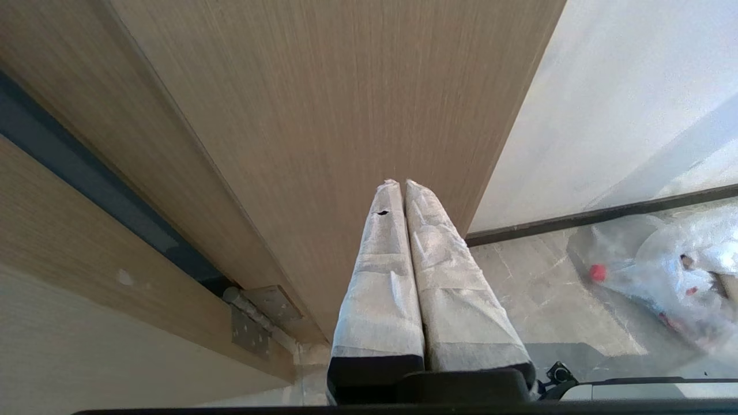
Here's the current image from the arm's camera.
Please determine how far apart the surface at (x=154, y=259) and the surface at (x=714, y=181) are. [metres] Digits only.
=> 1.041
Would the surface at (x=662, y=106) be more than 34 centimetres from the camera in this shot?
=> Yes.
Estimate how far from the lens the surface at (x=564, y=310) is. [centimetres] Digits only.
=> 73.1
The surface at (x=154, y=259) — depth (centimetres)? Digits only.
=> 28.7
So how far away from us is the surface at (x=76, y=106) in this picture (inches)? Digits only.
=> 7.4
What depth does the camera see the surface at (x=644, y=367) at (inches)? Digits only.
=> 26.7
